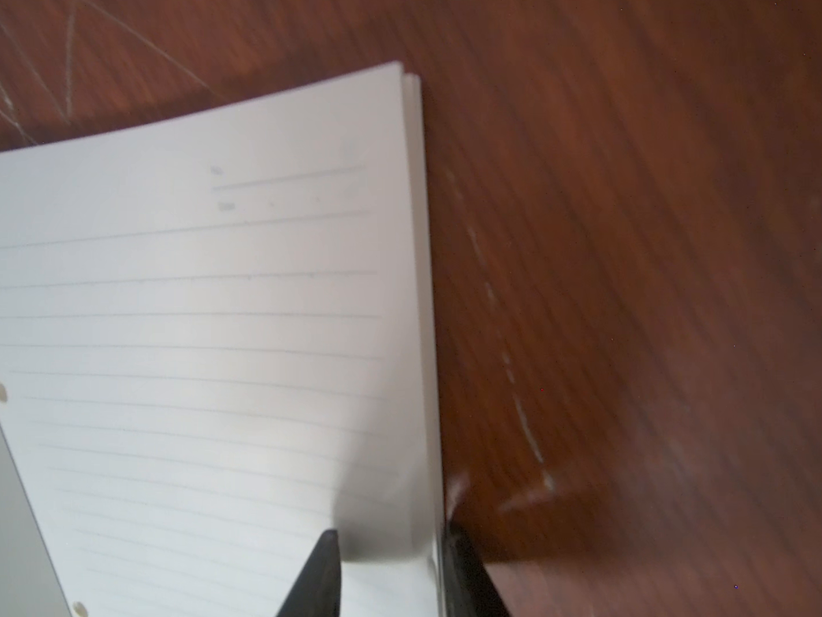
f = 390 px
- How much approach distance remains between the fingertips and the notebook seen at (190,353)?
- I'd say 2 centimeters.
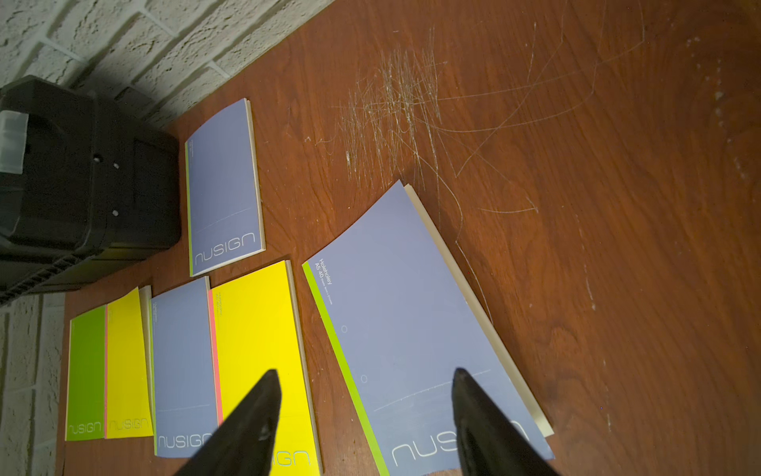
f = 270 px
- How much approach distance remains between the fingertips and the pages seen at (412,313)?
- I'd say 13 centimeters.
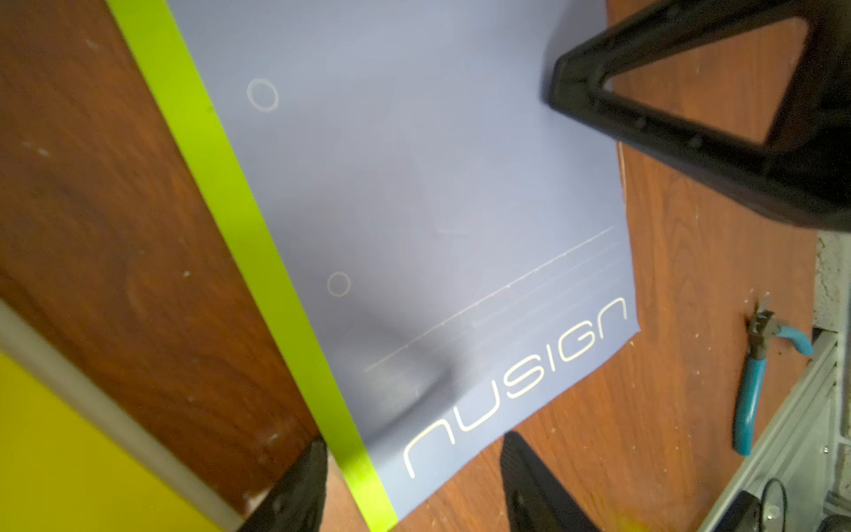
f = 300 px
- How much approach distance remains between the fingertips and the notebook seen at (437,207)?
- I'd say 4 centimeters.
